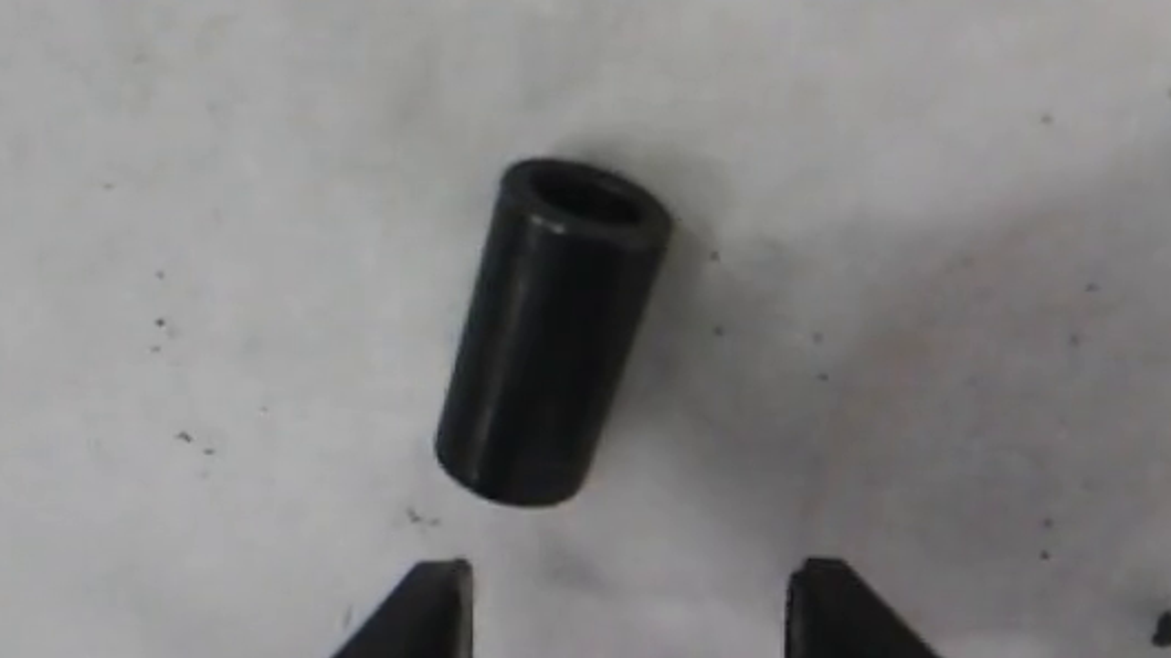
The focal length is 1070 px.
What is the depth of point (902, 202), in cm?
11.2
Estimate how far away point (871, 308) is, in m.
0.118
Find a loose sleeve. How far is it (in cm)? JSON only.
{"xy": [553, 334], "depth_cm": 11.1}
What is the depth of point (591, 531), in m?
0.139
